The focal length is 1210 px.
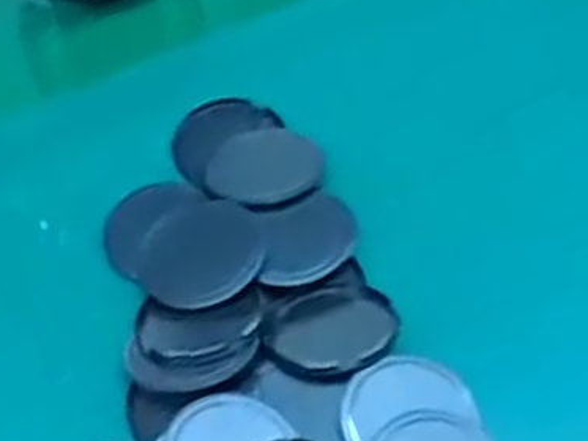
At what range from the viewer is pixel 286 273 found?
473mm

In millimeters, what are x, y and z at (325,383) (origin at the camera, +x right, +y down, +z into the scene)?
(11, 59, 439)

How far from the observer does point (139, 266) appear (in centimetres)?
48.4

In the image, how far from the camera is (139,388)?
44.7 cm

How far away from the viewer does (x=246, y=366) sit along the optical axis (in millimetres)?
447

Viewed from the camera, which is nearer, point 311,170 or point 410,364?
point 410,364

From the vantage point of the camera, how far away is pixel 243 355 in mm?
447

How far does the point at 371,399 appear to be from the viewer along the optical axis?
0.429m

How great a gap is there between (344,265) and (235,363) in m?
0.066

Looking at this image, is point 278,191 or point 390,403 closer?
point 390,403

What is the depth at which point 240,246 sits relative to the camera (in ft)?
1.594

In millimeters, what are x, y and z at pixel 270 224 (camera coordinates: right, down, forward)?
(-10, 2, 490)

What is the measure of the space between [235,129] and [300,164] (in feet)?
0.138

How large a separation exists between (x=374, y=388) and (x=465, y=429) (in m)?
0.035

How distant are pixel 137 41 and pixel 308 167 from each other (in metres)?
0.204

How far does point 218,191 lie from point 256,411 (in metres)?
0.115

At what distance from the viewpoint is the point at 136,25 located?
2.198ft

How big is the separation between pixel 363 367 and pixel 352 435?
0.083 feet

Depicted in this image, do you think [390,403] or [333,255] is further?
[333,255]

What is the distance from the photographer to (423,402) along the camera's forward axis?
0.428 m

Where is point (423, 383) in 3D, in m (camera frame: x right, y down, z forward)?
(0.046, 0.058, 0.432)
